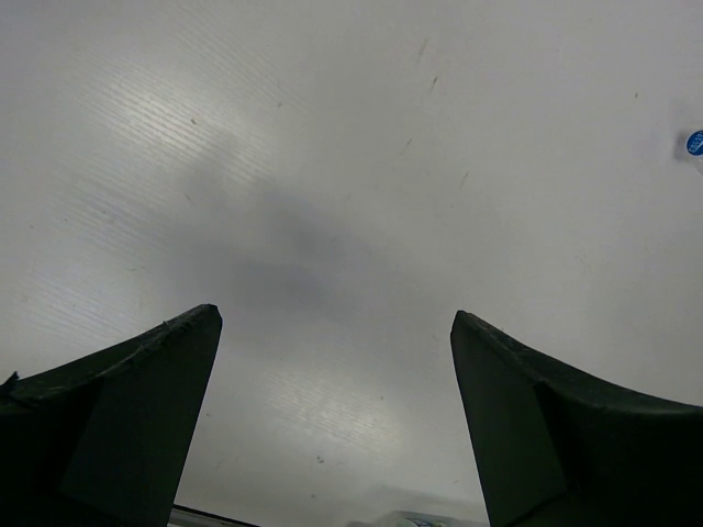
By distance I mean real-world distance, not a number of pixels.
How far is the spot at column 218, row 60 to the spot at column 553, row 346? A rough figure will do. -> Approx. 423 millimeters
Judge whether the spot at column 9, row 101 lies more than 100 millimeters away from the camera. True or false? -> True
Say the depth of the spot at column 529, row 228. A rough figure will do. -> Approx. 422 millimeters
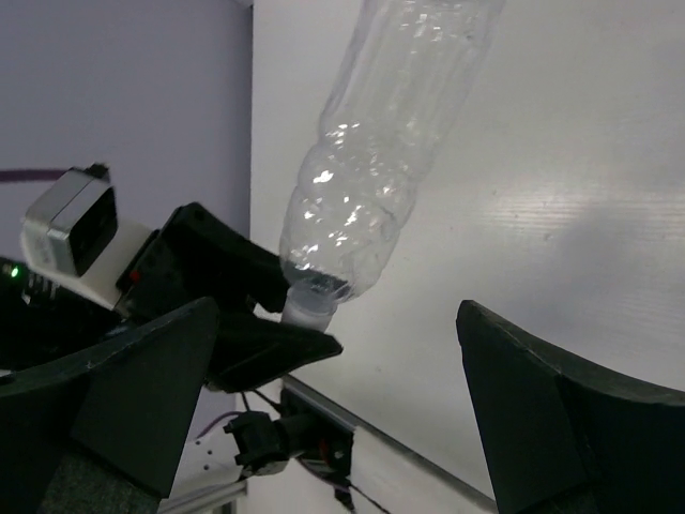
How far is the spot at column 614, row 468 to the spot at column 66, row 487? A rough figure will do. -> Approx. 91 millimeters
Judge whether the spot at column 462, row 488 lies more than 300 millimeters away from the camera. True or false? -> True
Say the depth of the spot at column 134, row 268. A rough figure will do. -> Approx. 242 millimeters
